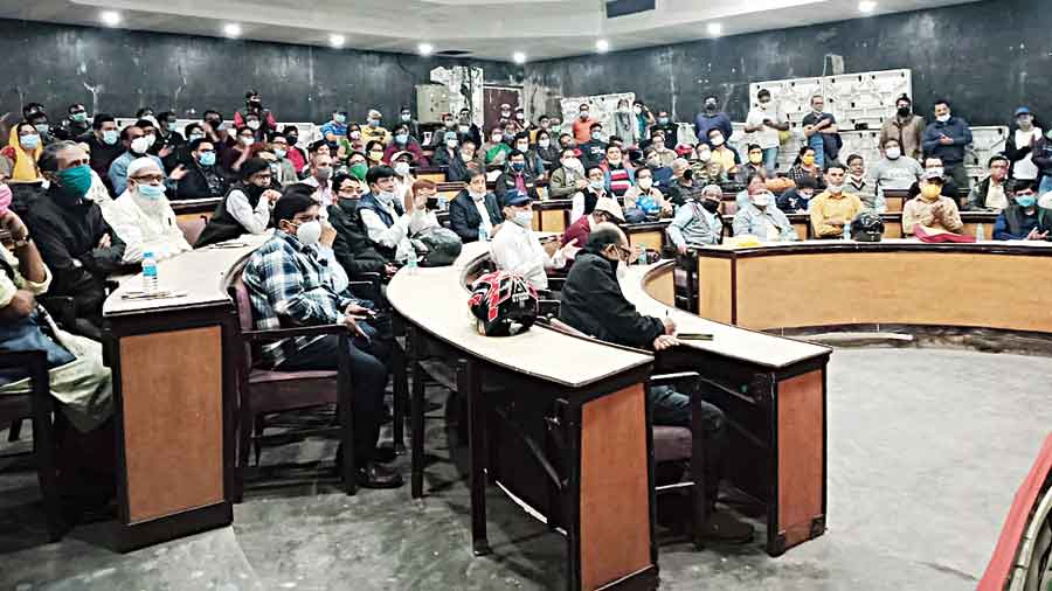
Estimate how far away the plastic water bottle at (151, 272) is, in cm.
414.8
